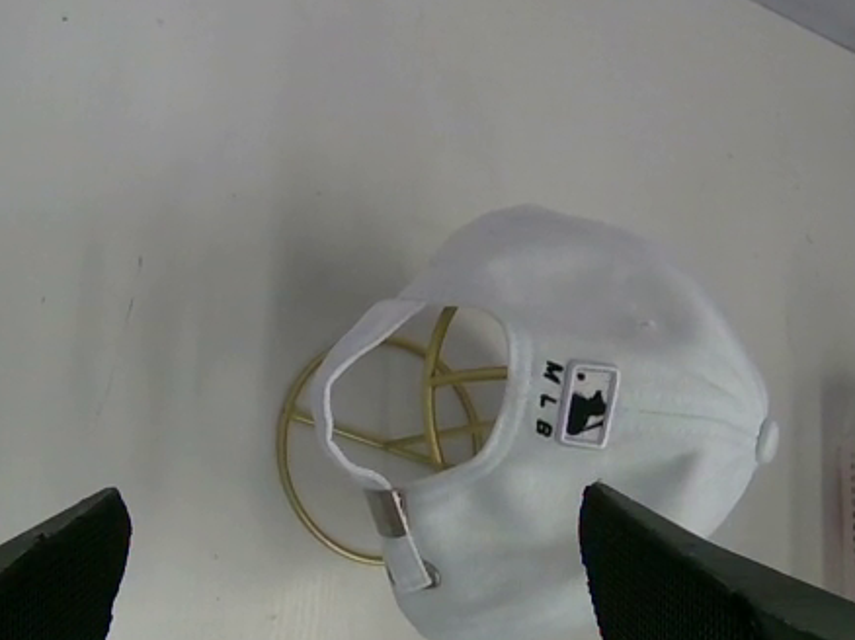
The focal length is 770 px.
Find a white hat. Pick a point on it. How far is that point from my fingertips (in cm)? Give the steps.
Where the fingertips would meet: pixel (347, 492), depth ≈ 14.9 cm
White hat: pixel (633, 385), depth ≈ 25.6 cm
Forward = object depth - fingertip depth = 25.6 - 14.9 = 10.7 cm
Right of the fingertips ≈ 9.5 cm
Down from the fingertips ≈ -2.3 cm
Total distance = sqrt(forward^2 + right^2 + down^2) = sqrt(10.7^2 + 9.5^2 + (-2.3)^2) = 14.5 cm
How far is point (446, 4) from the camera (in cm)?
56.1
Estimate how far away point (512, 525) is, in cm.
28.0
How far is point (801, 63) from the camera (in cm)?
75.7
